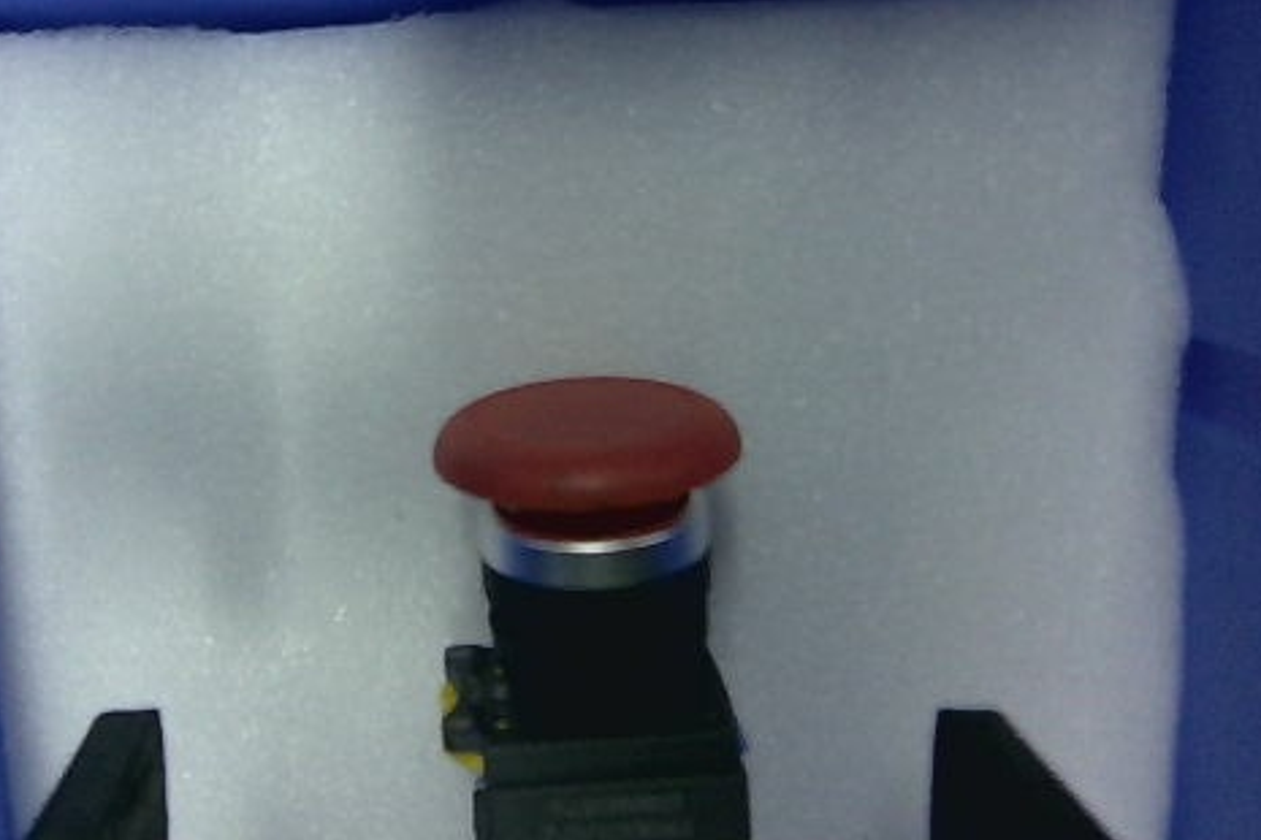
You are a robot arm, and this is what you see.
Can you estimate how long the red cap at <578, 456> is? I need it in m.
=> It's 0.037 meters long.
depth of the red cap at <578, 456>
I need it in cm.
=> The red cap at <578, 456> sits about 14.5 centimeters away.
